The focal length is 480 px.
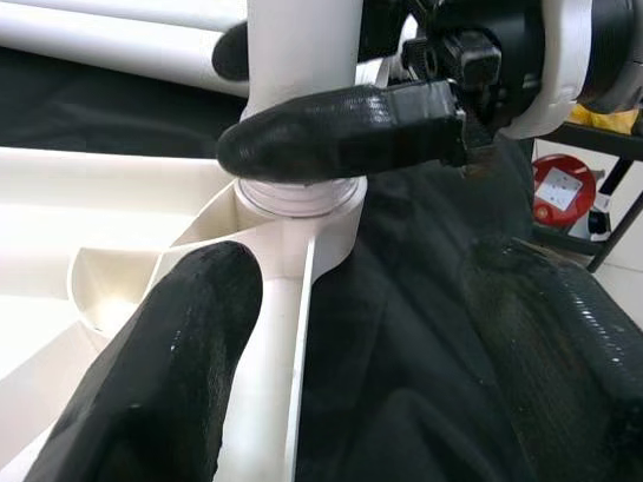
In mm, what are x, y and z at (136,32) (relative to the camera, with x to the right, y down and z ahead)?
(-119, -134, 303)

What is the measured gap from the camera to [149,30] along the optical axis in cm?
30.3

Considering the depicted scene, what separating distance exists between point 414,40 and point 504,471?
15.0 centimetres

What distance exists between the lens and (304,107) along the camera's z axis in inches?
5.17

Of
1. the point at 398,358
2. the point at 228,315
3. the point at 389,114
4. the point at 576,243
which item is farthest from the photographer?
the point at 576,243

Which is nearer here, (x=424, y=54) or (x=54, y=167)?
(x=424, y=54)

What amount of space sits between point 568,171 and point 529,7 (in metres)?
1.003

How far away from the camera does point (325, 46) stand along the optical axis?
15.5cm

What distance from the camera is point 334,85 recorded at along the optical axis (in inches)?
6.54

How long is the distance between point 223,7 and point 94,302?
22.6 centimetres

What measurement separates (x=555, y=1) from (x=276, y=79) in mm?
87

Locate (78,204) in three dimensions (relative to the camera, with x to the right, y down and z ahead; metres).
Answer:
(-0.107, -0.016, 0.208)

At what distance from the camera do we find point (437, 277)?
0.219 meters

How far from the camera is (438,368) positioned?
0.608 feet

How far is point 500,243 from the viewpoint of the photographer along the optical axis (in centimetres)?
9.0

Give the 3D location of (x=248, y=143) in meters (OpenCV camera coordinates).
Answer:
(-0.021, -0.028, 0.138)

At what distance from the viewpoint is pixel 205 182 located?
0.201m

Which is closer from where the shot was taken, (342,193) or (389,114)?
(389,114)

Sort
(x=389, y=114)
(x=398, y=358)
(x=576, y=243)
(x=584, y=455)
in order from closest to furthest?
1. (x=584, y=455)
2. (x=389, y=114)
3. (x=398, y=358)
4. (x=576, y=243)

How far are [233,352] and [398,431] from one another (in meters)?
0.103

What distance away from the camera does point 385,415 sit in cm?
17.0
